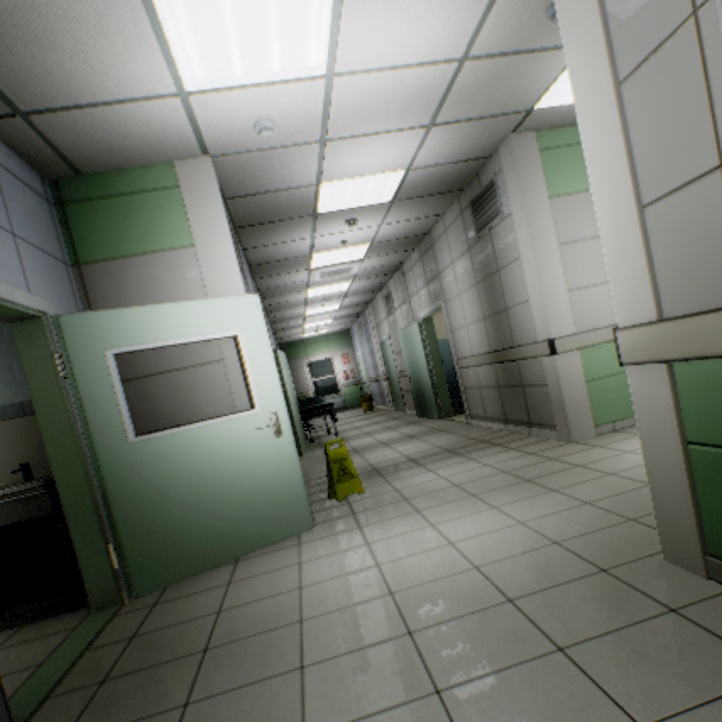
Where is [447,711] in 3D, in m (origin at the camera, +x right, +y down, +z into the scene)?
(0.30, 1.21, 1.74)

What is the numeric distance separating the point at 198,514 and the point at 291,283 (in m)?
7.27

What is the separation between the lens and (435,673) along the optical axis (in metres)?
1.99

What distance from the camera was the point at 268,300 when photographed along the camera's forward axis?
12145 mm

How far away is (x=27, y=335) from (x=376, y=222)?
5067 mm

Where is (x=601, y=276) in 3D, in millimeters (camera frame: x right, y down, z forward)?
(2624, -901, 5799)

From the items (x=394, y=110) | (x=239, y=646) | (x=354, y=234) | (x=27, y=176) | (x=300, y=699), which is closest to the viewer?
(x=300, y=699)

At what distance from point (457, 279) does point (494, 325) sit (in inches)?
54.0

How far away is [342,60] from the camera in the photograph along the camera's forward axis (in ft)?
12.7

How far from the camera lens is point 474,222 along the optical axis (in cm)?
716

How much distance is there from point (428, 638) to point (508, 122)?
487 cm

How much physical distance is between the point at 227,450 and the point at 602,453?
3339 millimetres

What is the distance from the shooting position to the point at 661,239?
213 cm

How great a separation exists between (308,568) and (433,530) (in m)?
0.92

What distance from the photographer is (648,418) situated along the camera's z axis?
2365 millimetres

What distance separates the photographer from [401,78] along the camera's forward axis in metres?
4.25

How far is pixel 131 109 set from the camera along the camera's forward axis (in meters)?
3.96

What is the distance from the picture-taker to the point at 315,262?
960 cm

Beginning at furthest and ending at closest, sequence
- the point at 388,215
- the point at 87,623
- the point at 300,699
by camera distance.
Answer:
the point at 388,215 → the point at 87,623 → the point at 300,699

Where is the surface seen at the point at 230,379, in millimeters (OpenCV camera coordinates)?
(-1102, 183, 4773)

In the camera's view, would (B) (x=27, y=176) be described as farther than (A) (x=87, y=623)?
Yes

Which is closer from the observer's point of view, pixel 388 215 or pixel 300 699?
pixel 300 699

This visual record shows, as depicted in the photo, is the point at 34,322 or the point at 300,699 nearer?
the point at 300,699
